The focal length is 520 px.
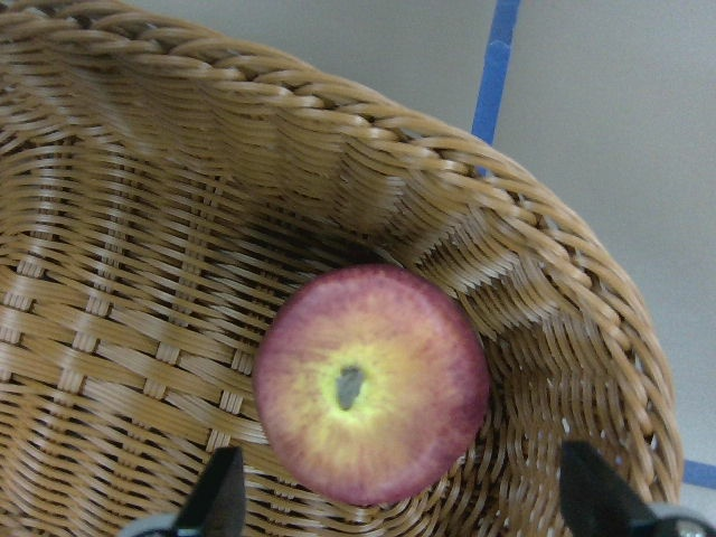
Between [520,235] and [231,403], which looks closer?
[520,235]

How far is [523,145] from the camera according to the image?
0.742 ft

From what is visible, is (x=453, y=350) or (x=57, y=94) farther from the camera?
(x=57, y=94)

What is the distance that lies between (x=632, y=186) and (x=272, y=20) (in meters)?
0.173

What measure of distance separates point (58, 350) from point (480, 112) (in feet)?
0.672

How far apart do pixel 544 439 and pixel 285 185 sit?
5.35 inches

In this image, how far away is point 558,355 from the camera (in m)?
0.179

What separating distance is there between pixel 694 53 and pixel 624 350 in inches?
5.95

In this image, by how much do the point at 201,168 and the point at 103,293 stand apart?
66 mm

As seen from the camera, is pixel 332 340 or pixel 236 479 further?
pixel 332 340

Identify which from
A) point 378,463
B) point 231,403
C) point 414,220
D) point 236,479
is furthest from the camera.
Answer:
point 231,403

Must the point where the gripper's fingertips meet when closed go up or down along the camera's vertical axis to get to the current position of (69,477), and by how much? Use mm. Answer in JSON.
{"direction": "down", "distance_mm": 30}

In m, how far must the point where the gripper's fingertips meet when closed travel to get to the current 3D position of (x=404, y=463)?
0.005

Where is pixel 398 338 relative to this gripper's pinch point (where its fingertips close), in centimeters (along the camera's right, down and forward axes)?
(0.0, -3.6, 0.3)

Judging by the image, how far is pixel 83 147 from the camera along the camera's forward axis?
0.214m

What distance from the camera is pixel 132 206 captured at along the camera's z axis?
0.214 meters

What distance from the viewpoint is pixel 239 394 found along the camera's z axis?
0.211m

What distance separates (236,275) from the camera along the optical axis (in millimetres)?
215

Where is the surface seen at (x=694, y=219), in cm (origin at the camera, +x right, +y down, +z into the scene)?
(14.4, -2.1, 22.4)

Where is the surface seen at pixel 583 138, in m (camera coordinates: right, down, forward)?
(0.097, -0.056, 0.225)

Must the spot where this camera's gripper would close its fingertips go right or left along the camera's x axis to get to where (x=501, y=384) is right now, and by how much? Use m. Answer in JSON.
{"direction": "right", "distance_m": 0.045}

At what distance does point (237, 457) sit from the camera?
140mm

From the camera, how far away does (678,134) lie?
22.4cm

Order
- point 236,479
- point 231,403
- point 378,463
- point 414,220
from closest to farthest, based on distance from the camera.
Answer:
point 236,479, point 378,463, point 414,220, point 231,403

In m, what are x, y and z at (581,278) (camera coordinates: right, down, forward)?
(0.065, 0.003, 0.153)

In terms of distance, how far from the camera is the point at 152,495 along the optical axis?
21.3 centimetres

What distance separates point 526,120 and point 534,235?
94mm
